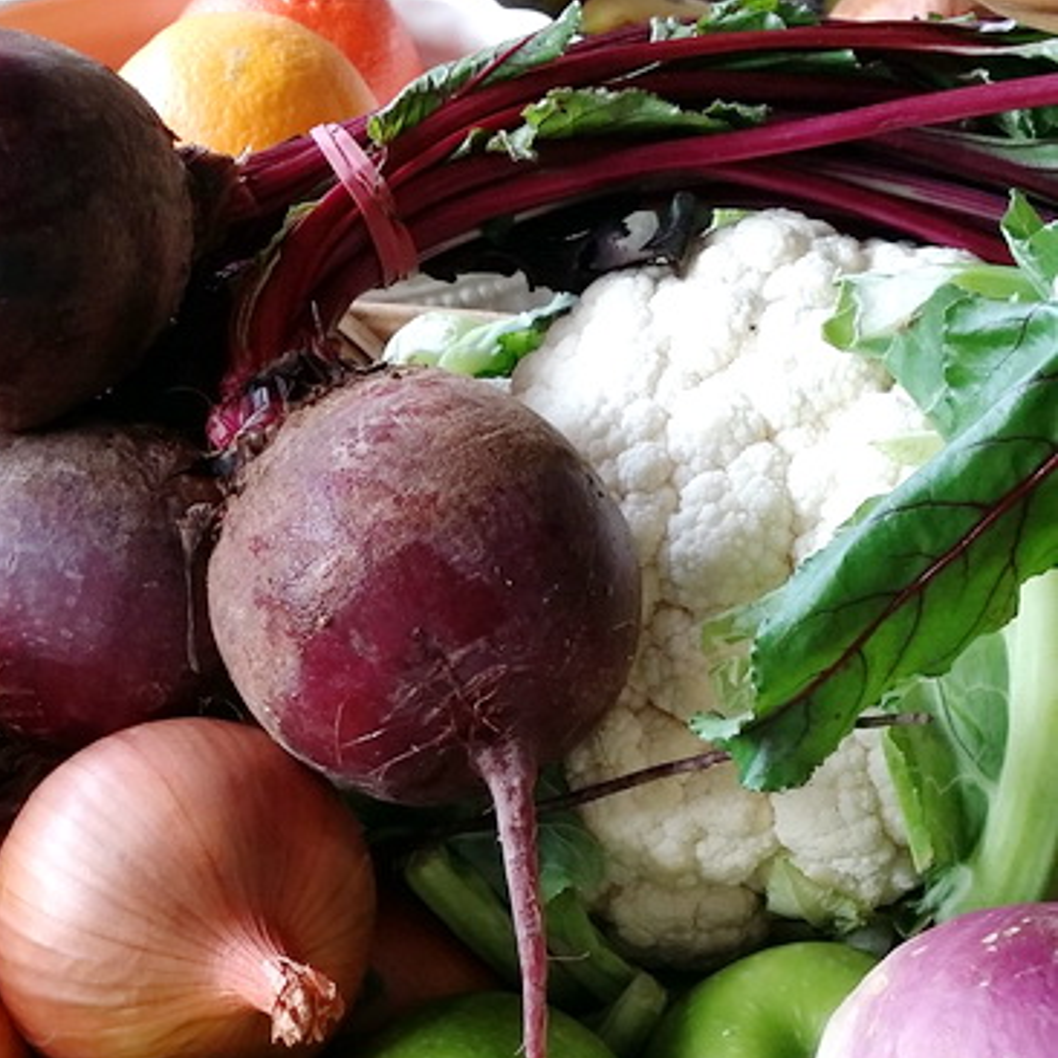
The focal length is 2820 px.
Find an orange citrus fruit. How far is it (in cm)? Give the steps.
Position in the image: (244, 79)
Edge pixels: (122, 67), (374, 93)
Apparent size = √((374 − 122)² + (93 − 67)²) = 253 px
Physical size ≈ 6.7 cm
Depth = focal length × physical size / apparent size = 2820 × 6.7 / 253 = 74.7 cm
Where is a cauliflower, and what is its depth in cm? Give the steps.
Position in the image: (721, 539)
Edge pixels: (727, 955), (732, 221)
Apparent size = √((732 − 727)² + (955 − 221)²) = 734 px
Physical size ≈ 15.9 cm
Depth = focal length × physical size / apparent size = 2820 × 15.9 / 734 = 61.1 cm
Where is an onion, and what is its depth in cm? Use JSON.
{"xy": [180, 906], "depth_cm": 54.1}
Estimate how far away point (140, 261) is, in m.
0.565
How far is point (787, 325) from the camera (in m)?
0.621
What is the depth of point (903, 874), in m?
0.604
